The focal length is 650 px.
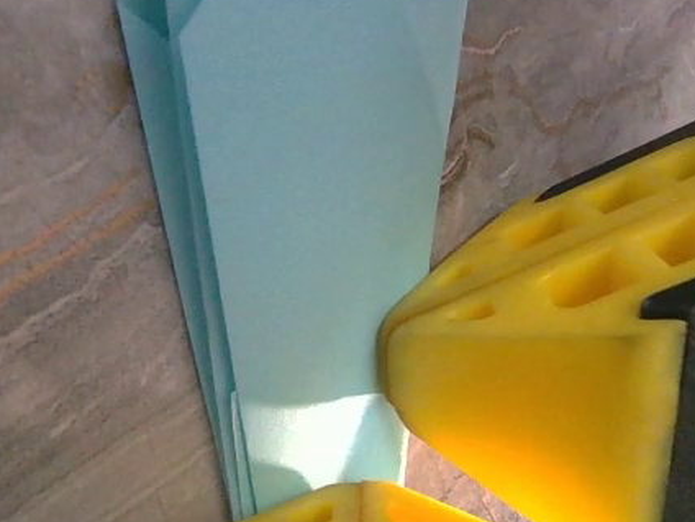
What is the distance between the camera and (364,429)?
9.4cm

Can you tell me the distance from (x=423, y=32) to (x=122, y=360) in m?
0.061

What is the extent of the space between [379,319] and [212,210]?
32 millimetres

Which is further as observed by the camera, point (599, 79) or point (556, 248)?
point (599, 79)

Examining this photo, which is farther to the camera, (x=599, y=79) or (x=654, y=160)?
(x=599, y=79)

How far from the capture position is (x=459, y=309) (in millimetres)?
86

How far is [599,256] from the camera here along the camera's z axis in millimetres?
82

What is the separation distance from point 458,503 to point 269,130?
0.079 meters

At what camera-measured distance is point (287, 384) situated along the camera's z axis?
0.272 feet

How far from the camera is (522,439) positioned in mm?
78

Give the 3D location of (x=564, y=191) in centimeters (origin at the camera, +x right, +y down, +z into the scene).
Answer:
(3.6, -1.2, 10.7)

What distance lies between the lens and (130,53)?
0.066 m

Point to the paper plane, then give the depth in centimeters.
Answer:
[305,179], 7.9 centimeters

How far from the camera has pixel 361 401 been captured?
0.093m

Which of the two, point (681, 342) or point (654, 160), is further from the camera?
point (654, 160)

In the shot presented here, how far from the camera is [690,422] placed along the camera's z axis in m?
0.066

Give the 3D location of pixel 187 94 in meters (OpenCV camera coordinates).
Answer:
(-0.017, -0.017, 0.067)

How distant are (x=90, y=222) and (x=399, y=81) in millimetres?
46
